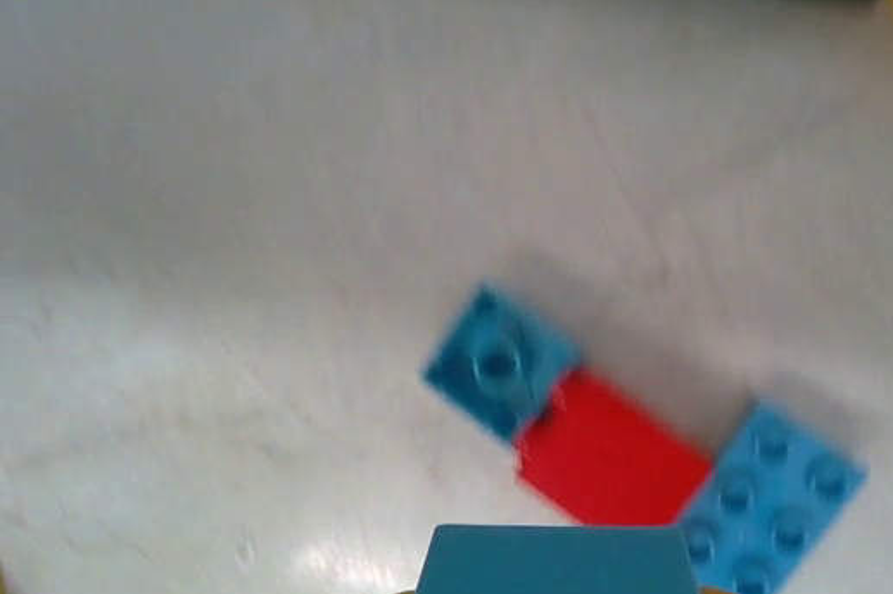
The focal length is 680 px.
Operator: closer one? the square blue brick near x=501, y=358 / the table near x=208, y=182
Robot: the square blue brick
Operator: Find the true width of the red brick near x=614, y=458.
Robot: 4.1 centimeters
Operator: What's the distance from my viewpoint to the red brick near x=614, y=458?
Robot: 16.4 centimeters
Operator: Please report the distance between the lens and the oblong blue brick near x=772, y=496.
Robot: 16.9 centimeters
Operator: How far off is the oblong blue brick near x=772, y=496 from the table?
Robot: 19.3 centimeters
Operator: Measure the red brick near x=614, y=458 to the square blue brick near x=501, y=358, straight line.
Robot: 4.0 centimeters
